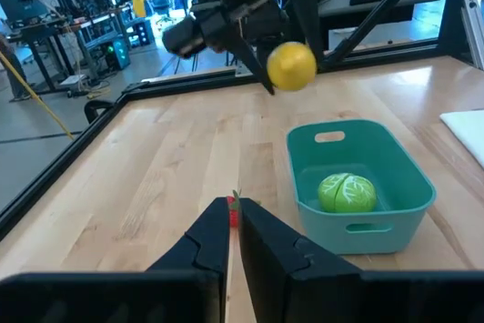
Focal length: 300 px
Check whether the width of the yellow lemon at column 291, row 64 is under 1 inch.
no
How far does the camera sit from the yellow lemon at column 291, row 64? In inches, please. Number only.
9.4
